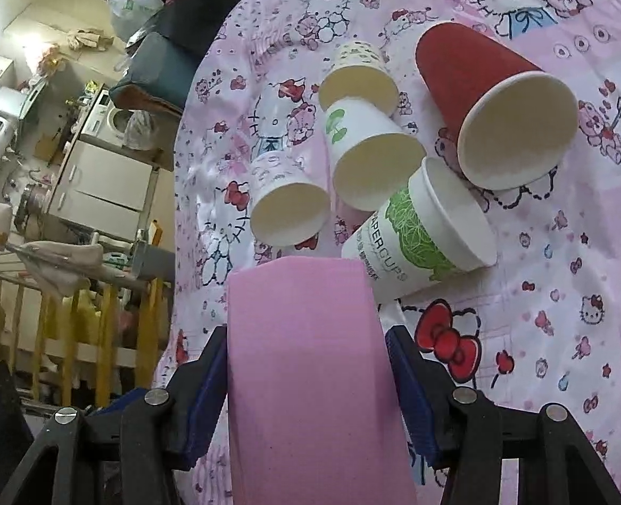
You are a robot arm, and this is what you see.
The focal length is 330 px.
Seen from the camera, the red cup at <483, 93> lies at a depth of 13.5 centimeters.
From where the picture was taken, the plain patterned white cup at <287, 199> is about 26.5 centimeters away.
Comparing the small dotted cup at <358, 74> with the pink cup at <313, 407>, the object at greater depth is the small dotted cup.
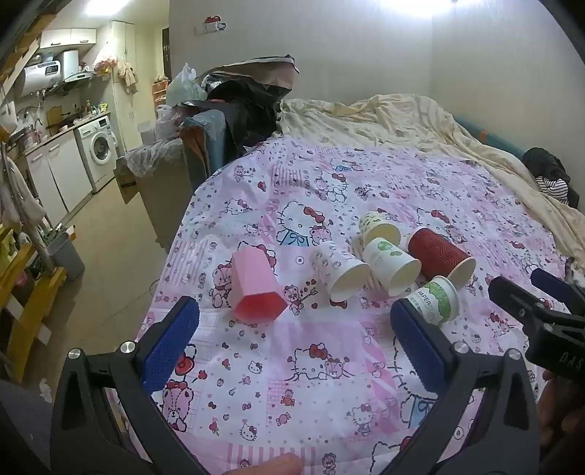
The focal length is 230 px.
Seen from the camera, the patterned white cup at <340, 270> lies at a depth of 28.2 centimeters.
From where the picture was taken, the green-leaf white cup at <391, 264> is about 29.9 centimeters away.
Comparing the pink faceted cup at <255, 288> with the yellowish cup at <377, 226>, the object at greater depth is the yellowish cup.
